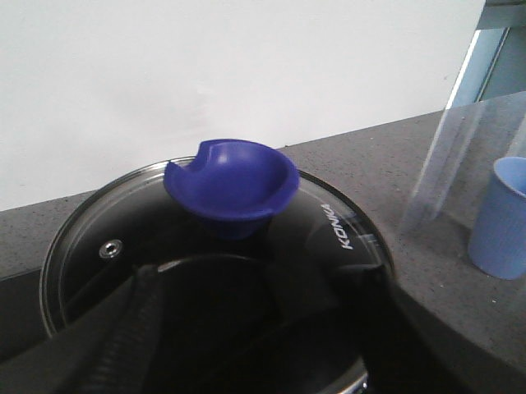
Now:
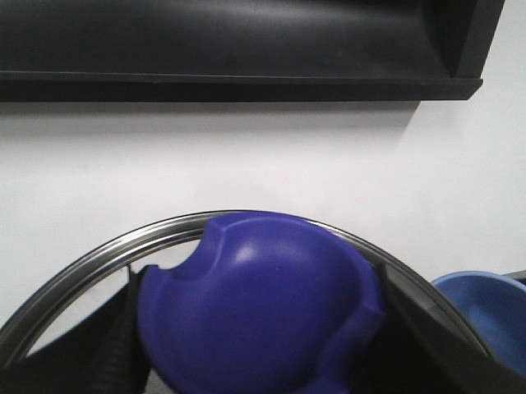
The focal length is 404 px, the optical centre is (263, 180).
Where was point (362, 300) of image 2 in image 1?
on the gripper
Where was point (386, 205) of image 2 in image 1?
[273, 37]
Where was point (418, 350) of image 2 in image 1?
on the gripper
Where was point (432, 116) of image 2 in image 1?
out of view
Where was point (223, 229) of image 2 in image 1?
moved
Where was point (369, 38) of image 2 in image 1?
out of view
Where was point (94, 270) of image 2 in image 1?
moved
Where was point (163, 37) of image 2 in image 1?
out of view
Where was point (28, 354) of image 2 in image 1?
on the gripper
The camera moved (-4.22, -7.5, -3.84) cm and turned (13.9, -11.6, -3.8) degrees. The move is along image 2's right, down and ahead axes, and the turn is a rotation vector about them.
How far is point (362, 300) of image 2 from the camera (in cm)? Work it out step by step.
In image 1: it moves with the camera, so can't triangulate
Estimated depth ≈ 9.8 cm
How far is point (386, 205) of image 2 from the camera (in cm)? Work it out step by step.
In image 1: (273, 37)
Lens distortion: small
Corrected for the turn = (273, 37) rotated by (-13.9, 11.6, 3.8) degrees = (360, 142)
Parallax in y = 142 − 205 = -63 px
Pixels from centre = 142 − 180 = -38 px
Depth = (focal length × move down − pixels from centre × move ahead) / parallax = (404 × (-7.5) − (-38) × (-3.84)) / (-63) = (-3030 − 145.92) / (-63) = -3175.92 / (-63) = 50.4 cm
